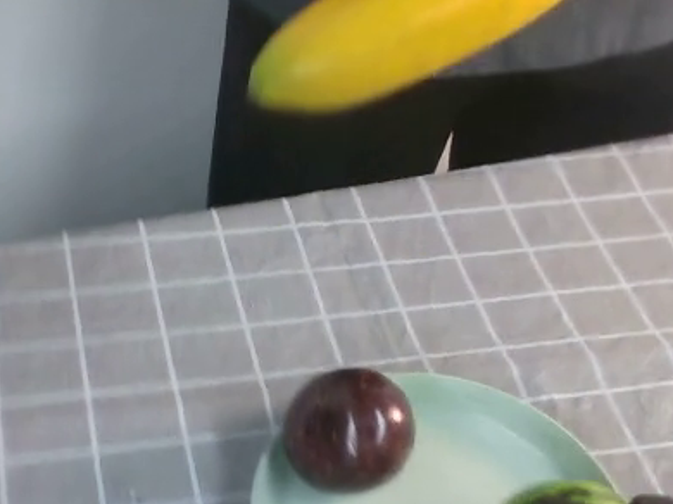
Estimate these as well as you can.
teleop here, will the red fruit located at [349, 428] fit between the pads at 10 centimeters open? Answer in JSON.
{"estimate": true}
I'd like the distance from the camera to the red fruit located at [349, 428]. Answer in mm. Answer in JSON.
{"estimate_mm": 511}
